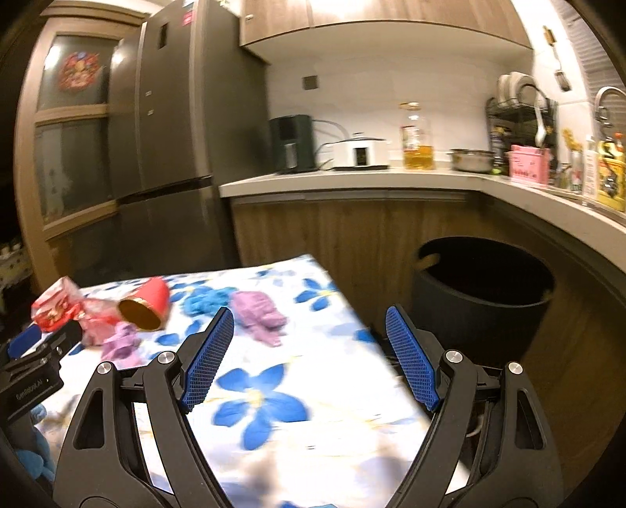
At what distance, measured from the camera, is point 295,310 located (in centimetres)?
35.0

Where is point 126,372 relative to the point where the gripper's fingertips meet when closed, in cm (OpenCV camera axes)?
(-7.3, 1.2, -6.6)

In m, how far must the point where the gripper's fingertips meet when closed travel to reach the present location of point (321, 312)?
0.22

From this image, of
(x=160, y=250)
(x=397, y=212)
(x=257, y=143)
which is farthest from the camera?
(x=257, y=143)

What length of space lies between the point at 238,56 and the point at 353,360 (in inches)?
52.03

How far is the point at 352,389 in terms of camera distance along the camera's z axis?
8.08 inches

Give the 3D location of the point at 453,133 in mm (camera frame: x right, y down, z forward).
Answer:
(802, -648, 1041)

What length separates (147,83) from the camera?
0.67m

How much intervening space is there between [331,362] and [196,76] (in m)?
0.99

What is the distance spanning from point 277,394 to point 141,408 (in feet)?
0.50

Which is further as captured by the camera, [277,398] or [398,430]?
[277,398]

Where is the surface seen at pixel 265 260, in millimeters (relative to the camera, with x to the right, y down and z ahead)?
(-185, 48, 988)

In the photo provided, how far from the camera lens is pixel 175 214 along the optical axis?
86.3cm

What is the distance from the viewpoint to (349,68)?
1.06 meters

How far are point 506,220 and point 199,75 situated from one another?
116.0 centimetres

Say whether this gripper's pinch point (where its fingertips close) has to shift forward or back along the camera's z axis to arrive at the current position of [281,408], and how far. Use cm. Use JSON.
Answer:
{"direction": "forward", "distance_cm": 5.4}

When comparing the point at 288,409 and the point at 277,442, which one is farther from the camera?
the point at 288,409

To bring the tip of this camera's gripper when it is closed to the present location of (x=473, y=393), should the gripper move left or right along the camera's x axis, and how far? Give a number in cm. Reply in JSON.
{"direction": "right", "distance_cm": 5.0}

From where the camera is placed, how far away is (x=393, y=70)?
1.00 meters

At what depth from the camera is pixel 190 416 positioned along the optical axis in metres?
0.16

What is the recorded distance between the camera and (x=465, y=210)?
0.70 metres

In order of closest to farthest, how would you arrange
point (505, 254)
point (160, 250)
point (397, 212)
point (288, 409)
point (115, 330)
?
point (288, 409)
point (115, 330)
point (505, 254)
point (397, 212)
point (160, 250)

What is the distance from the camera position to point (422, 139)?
938 mm

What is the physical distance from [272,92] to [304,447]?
156.8cm

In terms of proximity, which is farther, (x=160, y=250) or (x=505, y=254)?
(x=160, y=250)

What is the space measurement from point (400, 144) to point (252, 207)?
0.86m

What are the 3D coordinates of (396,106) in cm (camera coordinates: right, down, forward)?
(47.6, -78.5, 108.1)
